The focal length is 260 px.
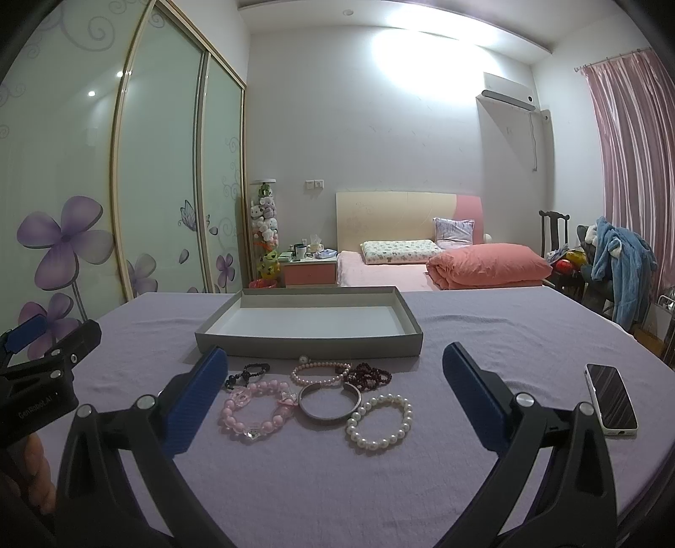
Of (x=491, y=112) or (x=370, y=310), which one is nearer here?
(x=370, y=310)

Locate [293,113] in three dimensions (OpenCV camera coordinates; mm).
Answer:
(-410, -1547, 2114)

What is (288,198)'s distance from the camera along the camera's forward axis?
2.328 metres

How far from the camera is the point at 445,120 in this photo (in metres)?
2.092

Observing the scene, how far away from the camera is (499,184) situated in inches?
88.10

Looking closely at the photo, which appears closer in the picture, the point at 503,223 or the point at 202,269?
the point at 202,269

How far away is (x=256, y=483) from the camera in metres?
0.149

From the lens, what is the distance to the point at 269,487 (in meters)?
0.147

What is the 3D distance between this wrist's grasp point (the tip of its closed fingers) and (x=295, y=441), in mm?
140

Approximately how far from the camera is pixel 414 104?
6.766 ft

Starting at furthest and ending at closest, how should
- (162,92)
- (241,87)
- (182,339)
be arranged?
1. (241,87)
2. (162,92)
3. (182,339)

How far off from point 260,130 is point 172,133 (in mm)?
1217

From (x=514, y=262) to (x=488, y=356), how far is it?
117.9cm

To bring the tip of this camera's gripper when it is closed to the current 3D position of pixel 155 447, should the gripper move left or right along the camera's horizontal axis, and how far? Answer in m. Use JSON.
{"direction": "left", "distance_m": 0.047}

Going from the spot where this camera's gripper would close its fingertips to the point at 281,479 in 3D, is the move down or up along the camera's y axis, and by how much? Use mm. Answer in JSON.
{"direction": "down", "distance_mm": 127}

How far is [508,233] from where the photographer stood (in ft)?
7.733

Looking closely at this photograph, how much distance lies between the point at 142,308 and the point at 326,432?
0.545m

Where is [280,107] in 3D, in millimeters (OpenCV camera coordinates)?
(-542, -1628, 2092)

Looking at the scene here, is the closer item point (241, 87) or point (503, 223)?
point (241, 87)

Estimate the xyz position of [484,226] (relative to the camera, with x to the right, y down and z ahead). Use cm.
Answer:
(153.1, -50.5, 235.2)

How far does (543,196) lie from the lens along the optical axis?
2.238 meters

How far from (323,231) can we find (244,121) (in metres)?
1.391

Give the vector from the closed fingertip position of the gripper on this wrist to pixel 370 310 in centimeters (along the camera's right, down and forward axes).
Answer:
(6.3, 3.1, 35.3)

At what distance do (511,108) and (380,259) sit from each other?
8.035ft

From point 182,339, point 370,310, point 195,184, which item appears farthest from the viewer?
point 195,184

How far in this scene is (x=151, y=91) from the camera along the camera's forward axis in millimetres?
805

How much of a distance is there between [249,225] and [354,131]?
1.345 metres
